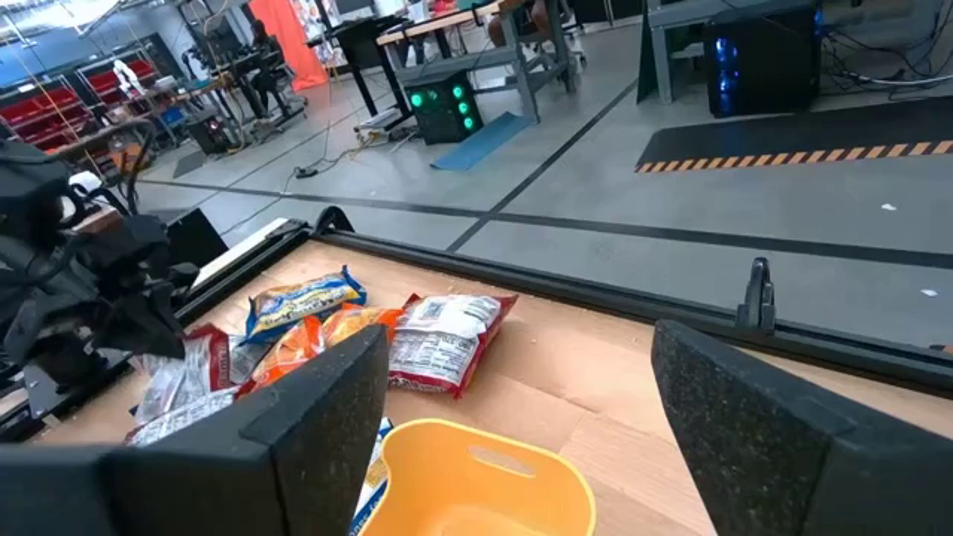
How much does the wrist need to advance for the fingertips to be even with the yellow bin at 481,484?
12.7 centimeters
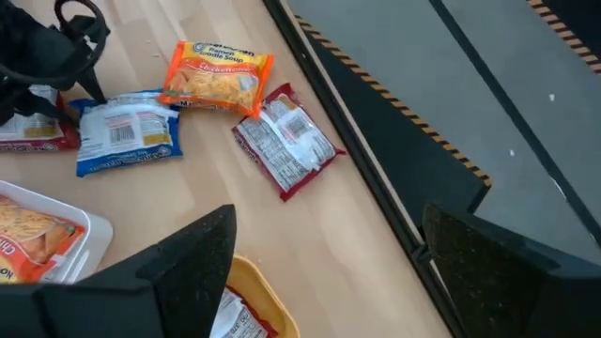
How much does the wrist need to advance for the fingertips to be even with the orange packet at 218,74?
35.9 centimeters
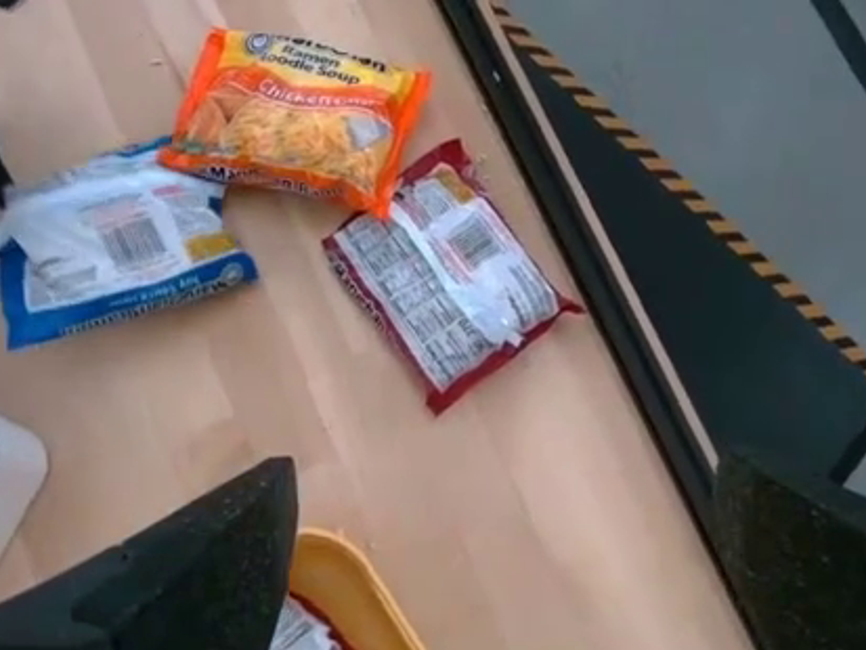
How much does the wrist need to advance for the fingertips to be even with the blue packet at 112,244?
30.2 centimeters
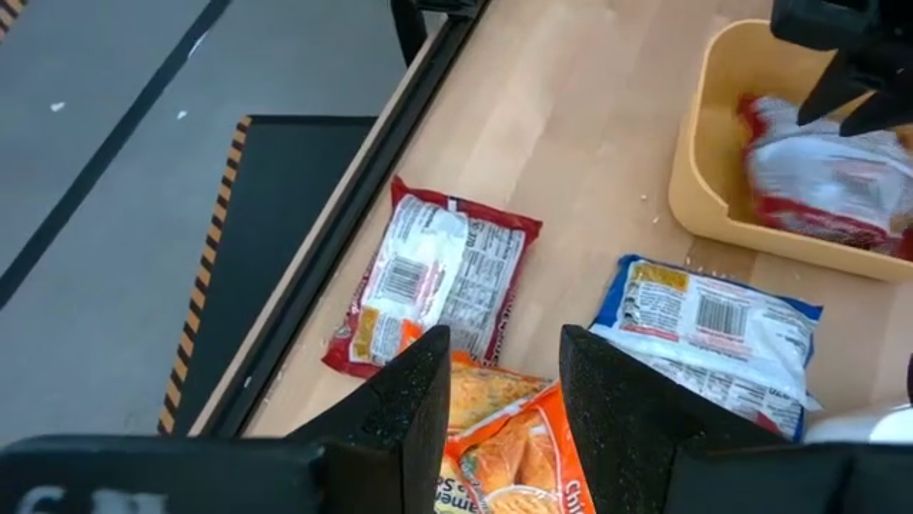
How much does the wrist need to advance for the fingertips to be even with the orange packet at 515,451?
10.2 centimeters
